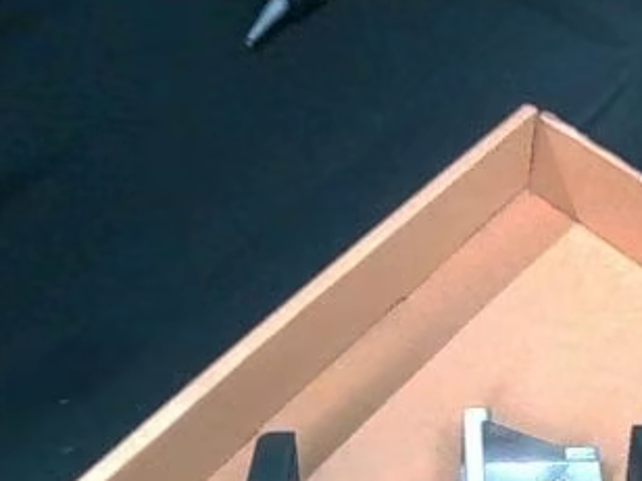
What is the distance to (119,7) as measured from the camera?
38.0 centimetres

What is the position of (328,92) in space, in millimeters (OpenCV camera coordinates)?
(3, -62, 339)

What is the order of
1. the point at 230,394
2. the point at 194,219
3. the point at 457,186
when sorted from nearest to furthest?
the point at 230,394 < the point at 457,186 < the point at 194,219

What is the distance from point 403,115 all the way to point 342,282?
0.108 metres

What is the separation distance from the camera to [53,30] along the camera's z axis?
14.76 inches

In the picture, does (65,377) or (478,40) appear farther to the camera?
(478,40)

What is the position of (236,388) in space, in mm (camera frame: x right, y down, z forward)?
(-23, 41, 235)

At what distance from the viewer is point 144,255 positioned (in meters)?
0.301

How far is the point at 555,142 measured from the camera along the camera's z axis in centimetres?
27.0

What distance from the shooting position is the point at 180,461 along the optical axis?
0.770ft

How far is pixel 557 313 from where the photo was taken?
269 millimetres

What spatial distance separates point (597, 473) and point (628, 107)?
155mm

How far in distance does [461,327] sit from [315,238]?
0.207 ft

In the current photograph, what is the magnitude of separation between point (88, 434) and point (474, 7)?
23.5 centimetres

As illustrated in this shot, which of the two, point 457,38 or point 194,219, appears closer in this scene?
point 194,219

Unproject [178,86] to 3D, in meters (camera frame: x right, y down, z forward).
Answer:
(-0.059, -0.065, 0.348)

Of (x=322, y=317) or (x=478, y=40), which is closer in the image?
(x=322, y=317)

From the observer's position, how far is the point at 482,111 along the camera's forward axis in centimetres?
32.5

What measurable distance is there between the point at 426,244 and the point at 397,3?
14.8cm

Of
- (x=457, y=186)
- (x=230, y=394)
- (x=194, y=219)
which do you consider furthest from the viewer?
(x=194, y=219)

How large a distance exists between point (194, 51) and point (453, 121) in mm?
119

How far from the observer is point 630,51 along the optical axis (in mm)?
334

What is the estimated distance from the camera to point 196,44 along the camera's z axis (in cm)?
36.1
